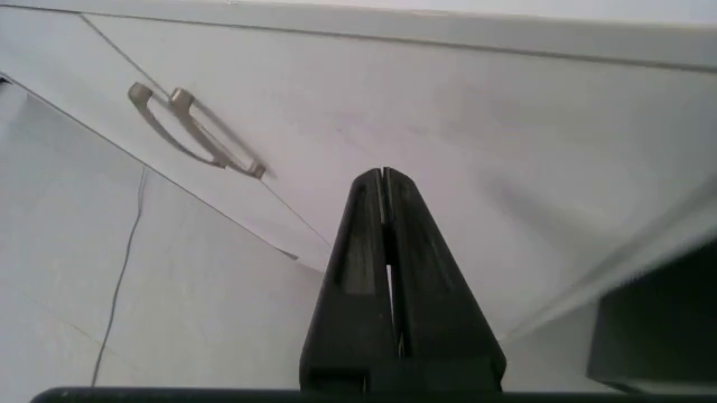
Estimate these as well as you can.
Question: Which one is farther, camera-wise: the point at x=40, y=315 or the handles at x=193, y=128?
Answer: point at x=40, y=315

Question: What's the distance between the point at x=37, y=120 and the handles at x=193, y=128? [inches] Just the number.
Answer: 76.8

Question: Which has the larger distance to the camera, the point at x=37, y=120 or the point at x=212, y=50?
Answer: point at x=37, y=120

